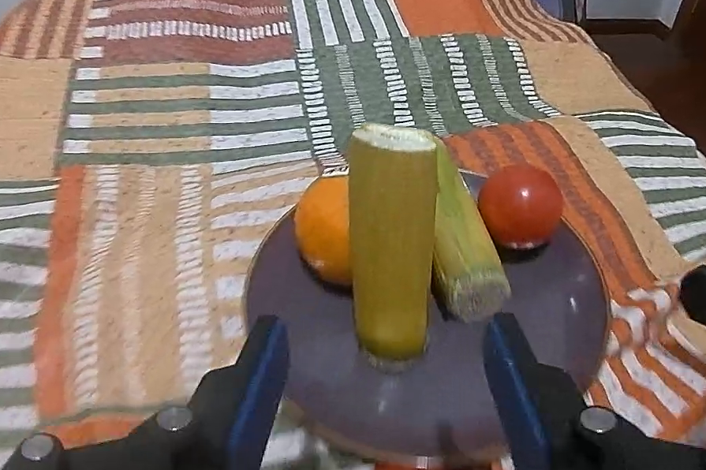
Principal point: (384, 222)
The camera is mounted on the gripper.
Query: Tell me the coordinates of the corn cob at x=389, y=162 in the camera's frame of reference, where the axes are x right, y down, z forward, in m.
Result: (0.000, -0.016, 0.186)
